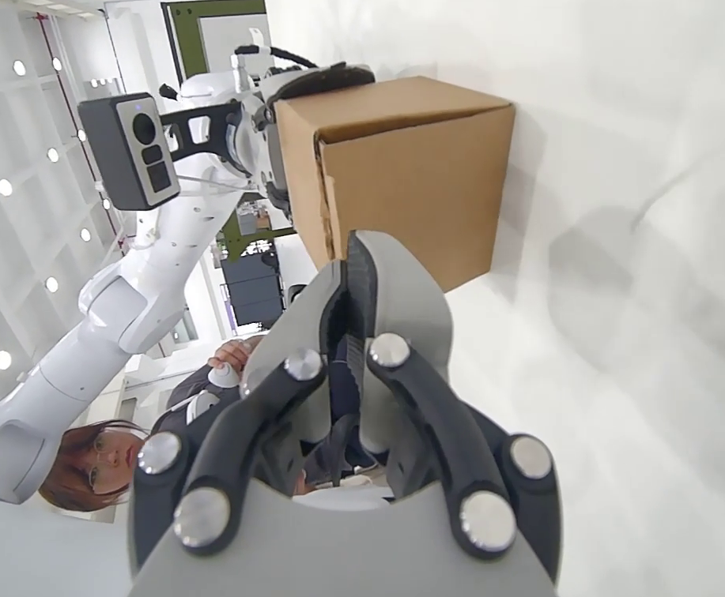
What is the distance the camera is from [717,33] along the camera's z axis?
0.070m

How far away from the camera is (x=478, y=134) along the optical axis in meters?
0.139

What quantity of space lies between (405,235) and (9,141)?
741.0 cm

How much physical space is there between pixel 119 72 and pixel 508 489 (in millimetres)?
8213

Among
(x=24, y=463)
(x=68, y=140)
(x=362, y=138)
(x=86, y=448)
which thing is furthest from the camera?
(x=68, y=140)

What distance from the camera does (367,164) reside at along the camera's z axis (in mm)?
134

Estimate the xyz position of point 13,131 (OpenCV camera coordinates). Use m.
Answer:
(-5.207, -2.441, 4.994)

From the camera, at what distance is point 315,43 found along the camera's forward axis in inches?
13.87

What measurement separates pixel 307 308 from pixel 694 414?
0.115 meters

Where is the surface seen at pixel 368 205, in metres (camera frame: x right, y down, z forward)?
(0.001, -0.036, 0.144)

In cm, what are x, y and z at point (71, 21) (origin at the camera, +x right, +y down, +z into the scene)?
(-489.7, -459.2, 542.7)

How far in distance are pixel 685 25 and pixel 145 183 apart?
246 mm

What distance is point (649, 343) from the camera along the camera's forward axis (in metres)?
0.113

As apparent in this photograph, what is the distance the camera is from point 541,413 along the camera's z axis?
0.180 metres

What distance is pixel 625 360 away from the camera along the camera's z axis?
124 mm

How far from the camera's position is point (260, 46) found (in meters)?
0.277

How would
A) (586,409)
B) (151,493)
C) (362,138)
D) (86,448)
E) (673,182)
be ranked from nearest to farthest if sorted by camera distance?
(151,493) → (673,182) → (362,138) → (586,409) → (86,448)

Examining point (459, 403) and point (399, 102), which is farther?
point (399, 102)

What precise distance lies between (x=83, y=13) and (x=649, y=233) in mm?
8345

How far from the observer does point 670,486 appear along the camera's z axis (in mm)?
120

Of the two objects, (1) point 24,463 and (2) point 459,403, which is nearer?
(2) point 459,403

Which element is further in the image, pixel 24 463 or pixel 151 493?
pixel 24 463
